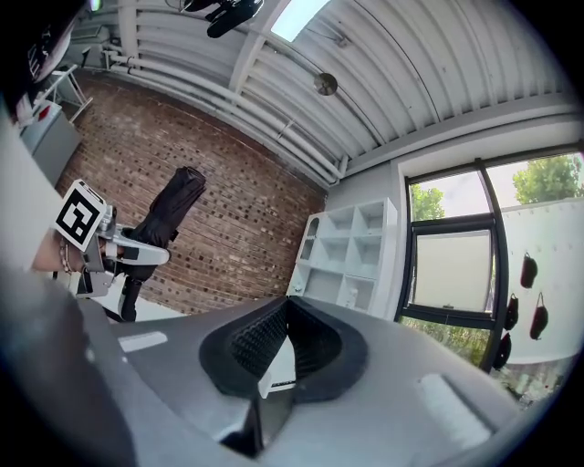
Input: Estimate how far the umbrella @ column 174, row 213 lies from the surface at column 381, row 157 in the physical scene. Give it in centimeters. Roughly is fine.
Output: Around 191cm.
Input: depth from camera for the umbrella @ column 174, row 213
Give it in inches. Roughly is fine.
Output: Roughly 8in from the viewpoint.
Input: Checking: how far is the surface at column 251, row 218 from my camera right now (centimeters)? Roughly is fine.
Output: Estimated at 146cm.
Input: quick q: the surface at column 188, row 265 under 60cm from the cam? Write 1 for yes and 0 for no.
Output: 0
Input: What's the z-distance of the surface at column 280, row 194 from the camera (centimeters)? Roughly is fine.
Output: 167cm or so.
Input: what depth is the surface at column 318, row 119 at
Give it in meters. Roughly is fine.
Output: Looks like 1.36m.
